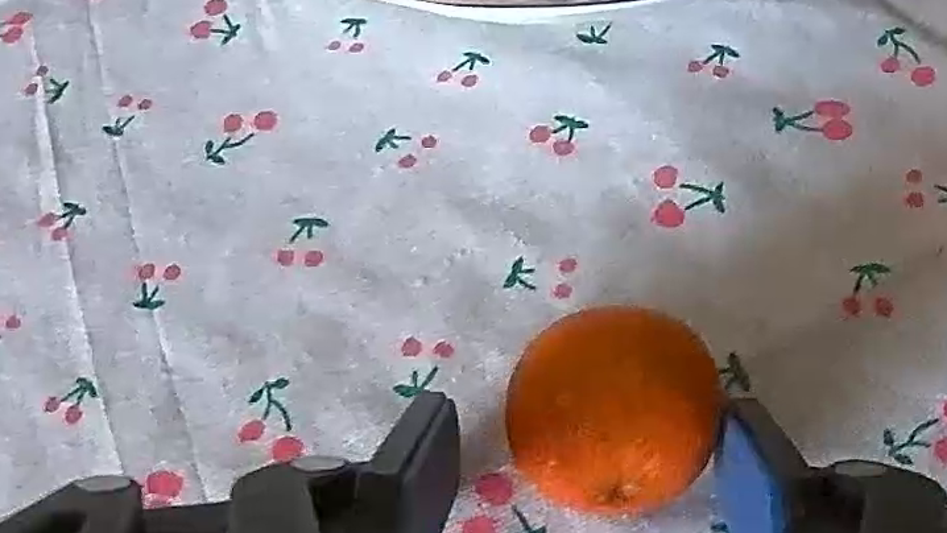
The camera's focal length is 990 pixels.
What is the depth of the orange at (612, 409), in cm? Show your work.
Real size ~ 3.2 cm
Endpoints: (584, 513), (640, 308)
Size in pixels = sqrt((640 - 584)**2 + (513 - 308)**2) = 213 px
Distance from the camera = focal length * real size / size in pixels = 990 * 3.2 / 213 = 14.9 cm
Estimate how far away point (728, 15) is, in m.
0.235
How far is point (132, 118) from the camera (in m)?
0.225
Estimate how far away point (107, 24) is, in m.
0.245
